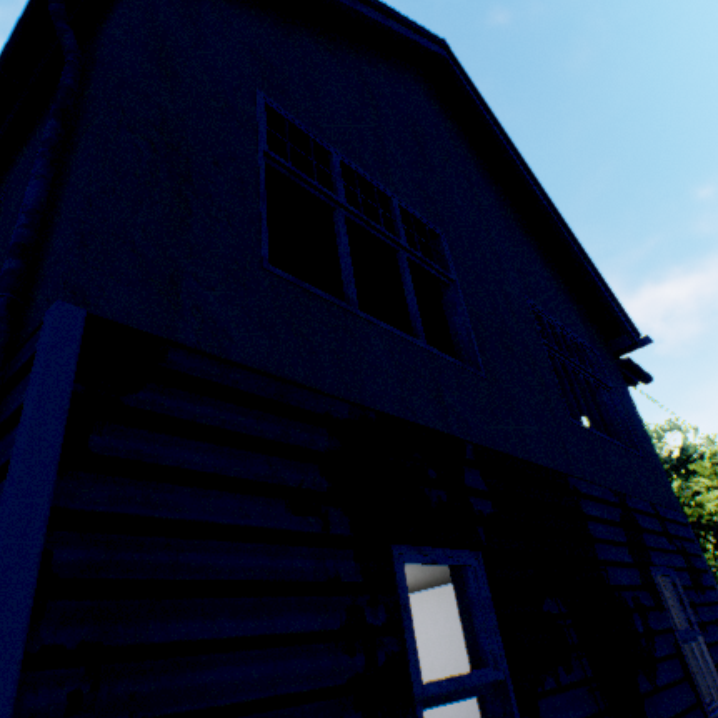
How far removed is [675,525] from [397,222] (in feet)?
22.3

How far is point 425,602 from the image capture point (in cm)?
1206

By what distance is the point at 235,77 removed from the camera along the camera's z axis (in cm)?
444

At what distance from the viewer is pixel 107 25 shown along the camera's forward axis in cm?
397

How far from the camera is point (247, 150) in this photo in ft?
13.4

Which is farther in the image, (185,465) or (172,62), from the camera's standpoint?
(172,62)

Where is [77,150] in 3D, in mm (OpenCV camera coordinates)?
(-1722, -1283, 3231)

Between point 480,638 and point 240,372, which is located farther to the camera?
point 480,638

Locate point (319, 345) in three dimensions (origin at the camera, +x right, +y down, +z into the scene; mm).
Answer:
(-272, -101, 3695)

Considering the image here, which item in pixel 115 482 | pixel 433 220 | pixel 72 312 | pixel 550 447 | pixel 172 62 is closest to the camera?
pixel 115 482

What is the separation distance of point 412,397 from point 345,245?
1.46 metres

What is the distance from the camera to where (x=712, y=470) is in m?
35.0

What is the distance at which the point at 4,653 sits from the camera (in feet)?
5.83

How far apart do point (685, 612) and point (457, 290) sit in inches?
208

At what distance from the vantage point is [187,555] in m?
2.37

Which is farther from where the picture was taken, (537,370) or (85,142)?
(537,370)

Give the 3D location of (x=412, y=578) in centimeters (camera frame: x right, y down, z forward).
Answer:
(95, 383, 959)

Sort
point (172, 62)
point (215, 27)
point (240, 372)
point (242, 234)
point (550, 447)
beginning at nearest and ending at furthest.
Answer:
point (240, 372), point (242, 234), point (172, 62), point (215, 27), point (550, 447)

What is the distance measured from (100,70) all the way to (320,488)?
315 cm

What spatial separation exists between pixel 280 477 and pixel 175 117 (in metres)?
2.54

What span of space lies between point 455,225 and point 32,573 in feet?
20.4

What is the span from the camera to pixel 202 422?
2718mm

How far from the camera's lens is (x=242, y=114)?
4.27 metres
